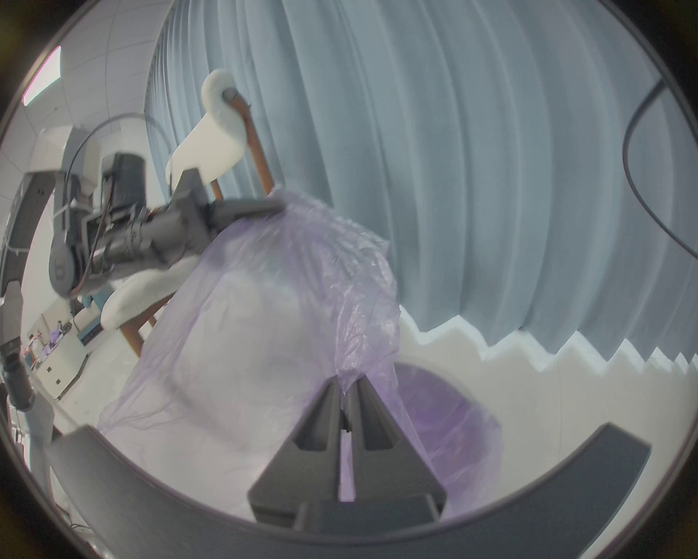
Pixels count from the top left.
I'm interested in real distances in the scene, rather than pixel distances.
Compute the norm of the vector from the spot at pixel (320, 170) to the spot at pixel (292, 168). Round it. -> 3 inches.
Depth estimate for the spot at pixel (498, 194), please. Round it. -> 11 inches.
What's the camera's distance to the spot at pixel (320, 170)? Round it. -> 19 inches.
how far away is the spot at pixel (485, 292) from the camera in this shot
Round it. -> 16 inches.
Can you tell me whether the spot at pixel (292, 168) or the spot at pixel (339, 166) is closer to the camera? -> The spot at pixel (339, 166).
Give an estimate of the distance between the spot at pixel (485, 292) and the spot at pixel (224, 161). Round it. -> 29 inches.
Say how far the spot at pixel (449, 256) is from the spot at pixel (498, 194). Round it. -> 7 inches.
